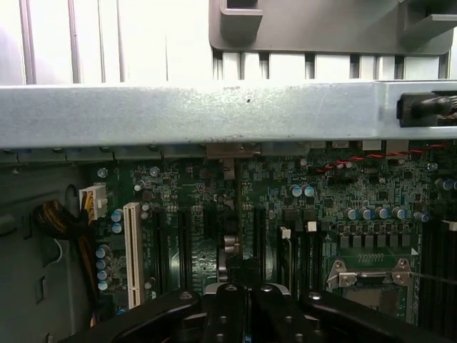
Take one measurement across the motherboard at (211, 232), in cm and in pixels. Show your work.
Real size: about 27.4 cm
Endpoints: (96, 232), (422, 232)
Apparent size = 422 - 96 = 326 px
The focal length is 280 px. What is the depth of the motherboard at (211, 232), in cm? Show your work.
Distance = focal length * real size / apparent size = 280 * 27.4 / 326 = 23.5 cm
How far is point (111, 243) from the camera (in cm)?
22.8
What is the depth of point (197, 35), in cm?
23.5
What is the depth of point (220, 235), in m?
0.232
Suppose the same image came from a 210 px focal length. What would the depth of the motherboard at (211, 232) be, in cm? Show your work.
Distance = focal length * real size / apparent size = 210 * 27.4 / 326 = 17.7 cm
